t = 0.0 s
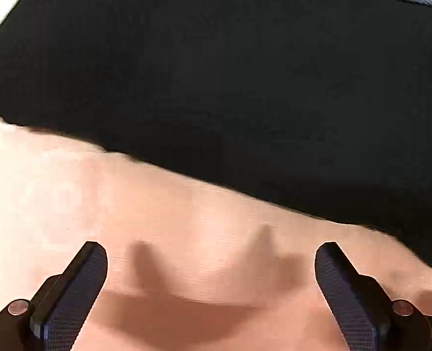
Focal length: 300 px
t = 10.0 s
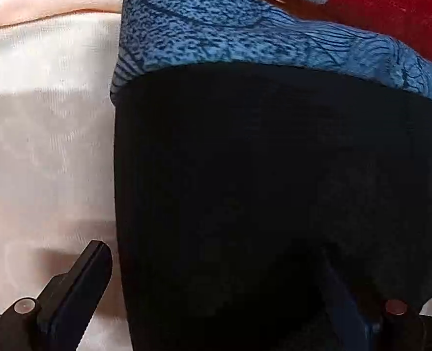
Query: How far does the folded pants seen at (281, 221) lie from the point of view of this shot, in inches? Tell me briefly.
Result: Close to 3.9 in.
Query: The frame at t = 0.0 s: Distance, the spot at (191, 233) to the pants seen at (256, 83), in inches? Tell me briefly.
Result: I'd say 3.4 in.
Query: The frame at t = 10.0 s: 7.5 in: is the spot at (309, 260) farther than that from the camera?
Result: No
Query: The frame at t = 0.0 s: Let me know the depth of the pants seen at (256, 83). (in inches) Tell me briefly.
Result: The depth is 6.2 in.
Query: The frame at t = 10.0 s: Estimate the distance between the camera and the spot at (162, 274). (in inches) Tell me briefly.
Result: It's roughly 3.6 in from the lens.
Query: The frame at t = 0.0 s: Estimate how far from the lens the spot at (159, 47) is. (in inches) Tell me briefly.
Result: I'd say 6.1 in.
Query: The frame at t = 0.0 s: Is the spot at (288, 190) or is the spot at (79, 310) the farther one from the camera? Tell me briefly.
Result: Probably the spot at (288, 190).
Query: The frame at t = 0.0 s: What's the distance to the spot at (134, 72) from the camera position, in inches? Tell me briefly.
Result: 5.9 in from the camera.
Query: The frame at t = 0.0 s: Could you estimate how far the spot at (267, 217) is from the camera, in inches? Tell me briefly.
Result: Its depth is about 6.5 in.
